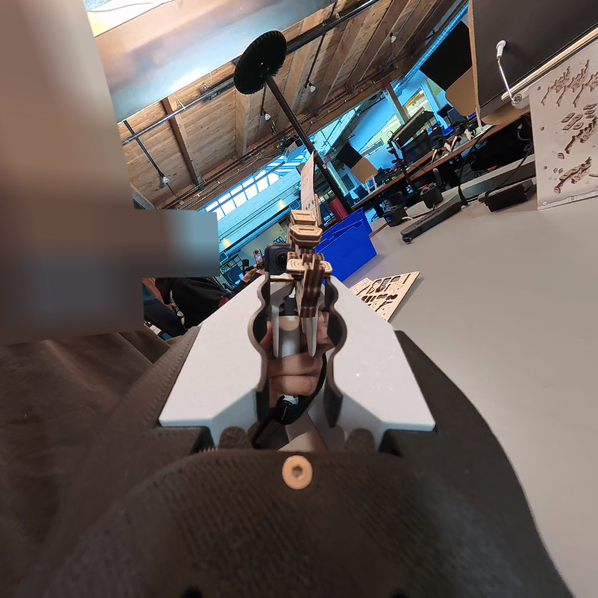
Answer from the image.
Of the pair point (432, 505) and point (276, 14), the one farther out is point (276, 14).
Between point (156, 40) and point (561, 138), the distance is 281.6 centimetres.
From the viewpoint of this photo, point (487, 89) is 40.0 centimetres away.
